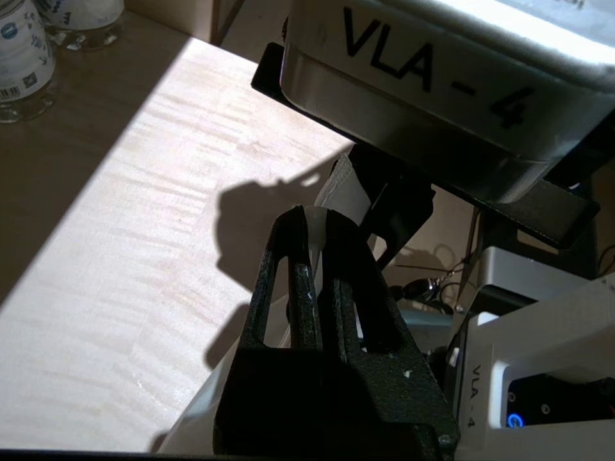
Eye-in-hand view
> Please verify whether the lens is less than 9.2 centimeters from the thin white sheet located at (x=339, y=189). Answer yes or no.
no
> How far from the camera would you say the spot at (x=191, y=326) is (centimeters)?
24.5 centimeters
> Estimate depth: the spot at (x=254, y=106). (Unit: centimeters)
33.4 centimeters
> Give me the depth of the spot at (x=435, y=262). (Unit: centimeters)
123.3 centimeters
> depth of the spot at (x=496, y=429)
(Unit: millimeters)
367 millimeters
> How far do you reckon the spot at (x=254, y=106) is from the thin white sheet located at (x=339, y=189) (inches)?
8.8 inches
